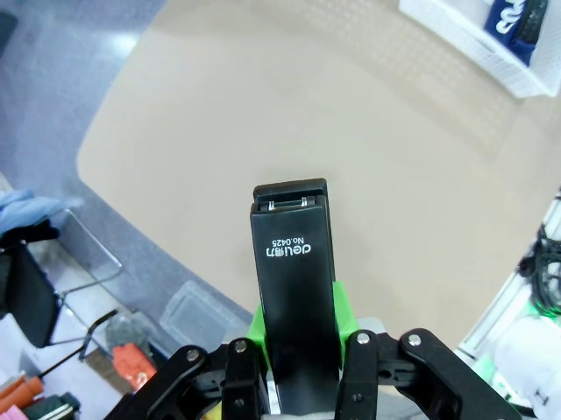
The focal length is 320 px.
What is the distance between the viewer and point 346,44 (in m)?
0.335

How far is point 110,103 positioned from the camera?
0.388 metres

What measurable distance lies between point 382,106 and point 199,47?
240 millimetres

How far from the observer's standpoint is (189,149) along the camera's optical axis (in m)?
0.379

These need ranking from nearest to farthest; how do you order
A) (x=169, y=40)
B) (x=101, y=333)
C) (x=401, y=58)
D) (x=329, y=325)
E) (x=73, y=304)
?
(x=329, y=325) → (x=401, y=58) → (x=169, y=40) → (x=101, y=333) → (x=73, y=304)

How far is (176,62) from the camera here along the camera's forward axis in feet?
1.206

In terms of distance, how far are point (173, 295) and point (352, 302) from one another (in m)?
1.212

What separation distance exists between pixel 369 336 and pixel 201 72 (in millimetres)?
367

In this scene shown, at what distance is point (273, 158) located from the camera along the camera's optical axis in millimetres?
365

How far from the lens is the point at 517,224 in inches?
12.87

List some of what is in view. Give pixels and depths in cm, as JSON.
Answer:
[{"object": "black desk stapler", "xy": [294, 290], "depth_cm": 11.6}]

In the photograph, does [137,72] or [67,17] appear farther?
[67,17]

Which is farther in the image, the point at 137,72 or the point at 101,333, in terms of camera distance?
the point at 101,333

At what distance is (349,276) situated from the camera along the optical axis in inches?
14.46

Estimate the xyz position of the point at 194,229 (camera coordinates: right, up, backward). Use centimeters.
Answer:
(-11.0, -1.9, -39.0)

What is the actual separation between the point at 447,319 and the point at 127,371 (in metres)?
1.452

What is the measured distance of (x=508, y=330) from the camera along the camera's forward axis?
1.497 ft

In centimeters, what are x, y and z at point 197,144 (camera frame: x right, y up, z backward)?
(-10.3, 8.6, -37.7)
